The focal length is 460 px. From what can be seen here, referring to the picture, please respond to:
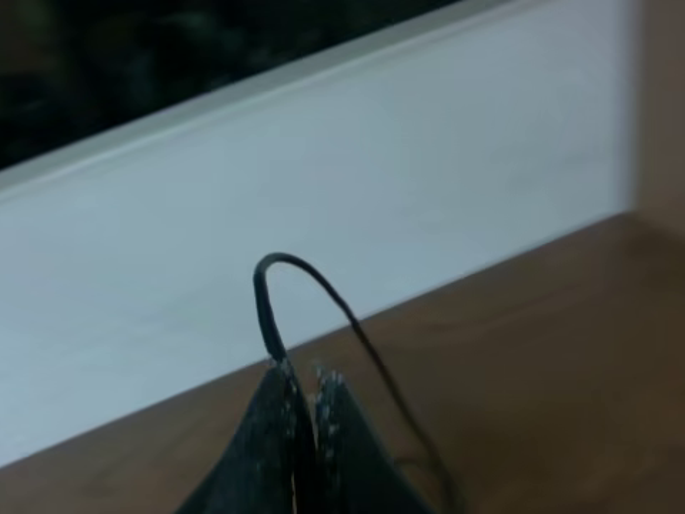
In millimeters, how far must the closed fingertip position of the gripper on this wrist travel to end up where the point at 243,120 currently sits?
508

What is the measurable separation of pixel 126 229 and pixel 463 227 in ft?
1.594

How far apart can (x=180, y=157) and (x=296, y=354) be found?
1.096ft

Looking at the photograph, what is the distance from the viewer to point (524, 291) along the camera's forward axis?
0.703 metres

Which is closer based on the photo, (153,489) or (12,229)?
(12,229)

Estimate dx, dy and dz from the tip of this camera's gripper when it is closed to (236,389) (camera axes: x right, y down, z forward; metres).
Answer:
(-0.146, 0.158, 0.569)

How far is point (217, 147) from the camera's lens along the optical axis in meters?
0.551

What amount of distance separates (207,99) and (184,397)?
0.427 m

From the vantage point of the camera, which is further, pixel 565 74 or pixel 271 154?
pixel 565 74

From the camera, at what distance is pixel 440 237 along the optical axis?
72.3cm

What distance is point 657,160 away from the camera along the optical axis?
0.685 metres

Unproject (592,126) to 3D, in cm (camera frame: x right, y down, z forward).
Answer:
(37.7, -19.8, 73.4)

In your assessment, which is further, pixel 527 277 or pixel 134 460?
pixel 527 277

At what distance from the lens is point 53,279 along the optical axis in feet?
1.789

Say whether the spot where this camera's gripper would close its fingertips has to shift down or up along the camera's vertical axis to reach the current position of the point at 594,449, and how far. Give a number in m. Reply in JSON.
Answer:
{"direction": "down", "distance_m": 0.157}

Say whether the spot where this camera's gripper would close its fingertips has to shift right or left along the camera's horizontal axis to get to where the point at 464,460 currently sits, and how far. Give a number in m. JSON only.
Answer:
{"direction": "right", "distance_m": 0.137}

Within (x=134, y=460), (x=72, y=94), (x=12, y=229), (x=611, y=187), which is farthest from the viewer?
(x=611, y=187)

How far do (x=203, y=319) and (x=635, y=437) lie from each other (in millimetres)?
519

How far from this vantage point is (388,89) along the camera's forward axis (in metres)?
0.596

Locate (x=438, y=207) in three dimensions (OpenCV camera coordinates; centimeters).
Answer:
(14.0, -7.3, 69.9)

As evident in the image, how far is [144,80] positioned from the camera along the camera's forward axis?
0.692 metres

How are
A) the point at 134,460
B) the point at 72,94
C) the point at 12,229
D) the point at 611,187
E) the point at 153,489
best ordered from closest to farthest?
the point at 12,229
the point at 153,489
the point at 134,460
the point at 72,94
the point at 611,187

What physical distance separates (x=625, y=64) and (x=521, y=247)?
29.3cm

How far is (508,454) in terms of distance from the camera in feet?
1.632

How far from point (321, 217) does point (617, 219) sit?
0.503m

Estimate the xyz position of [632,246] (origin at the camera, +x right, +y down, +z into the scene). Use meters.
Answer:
(0.433, -0.016, 0.734)

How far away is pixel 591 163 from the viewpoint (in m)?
0.764
